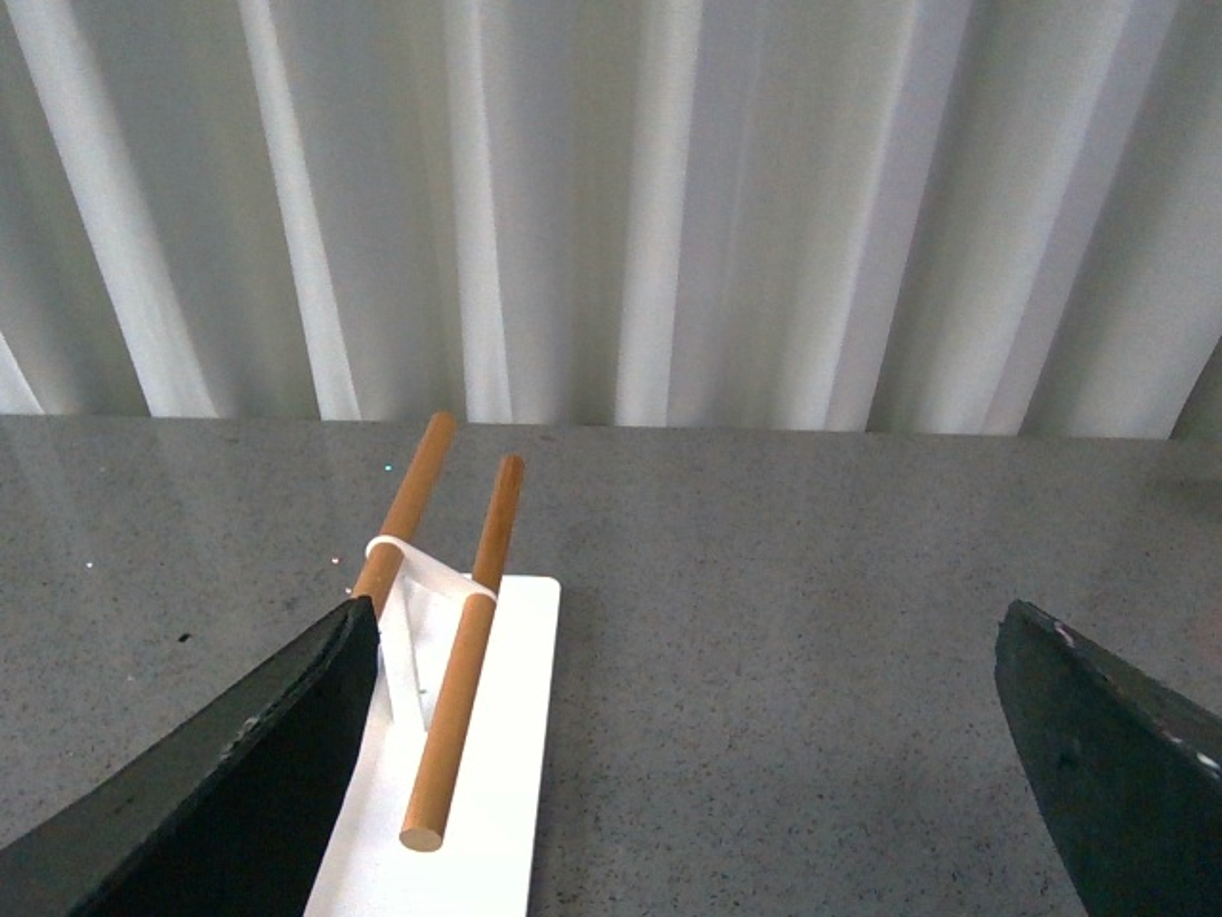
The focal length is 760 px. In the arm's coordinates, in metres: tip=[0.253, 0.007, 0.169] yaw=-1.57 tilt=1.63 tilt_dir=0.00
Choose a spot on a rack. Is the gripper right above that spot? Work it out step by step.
Rack: at (480, 767)
Spot straight below the gripper: below the picture
Offset right in the picture ≈ -0.069 m
Offset up in the picture ≈ 0.203 m
Picture right, in the arm's axes = (cos(yaw), sin(yaw)) = (cos(-1.57), sin(-1.57)) = (0.001, -1.000)
Picture up, in the arm's axes = (-sin(yaw), cos(yaw)) = (1.000, 0.001)
Move = offset right * picture right + offset up * picture up = -0.069 * (0.001, -1.000) + 0.203 * (1.000, 0.001) = (0.203, 0.069) m
Target = tip + move = (0.253, 0.007) + (0.203, 0.069) = (0.456, 0.076) m
Length of the move = sqrt(0.203^2 + 0.069^2) = 0.214 m
Lined up (within 0.02 m)? 0.214 >= 0.02, so no
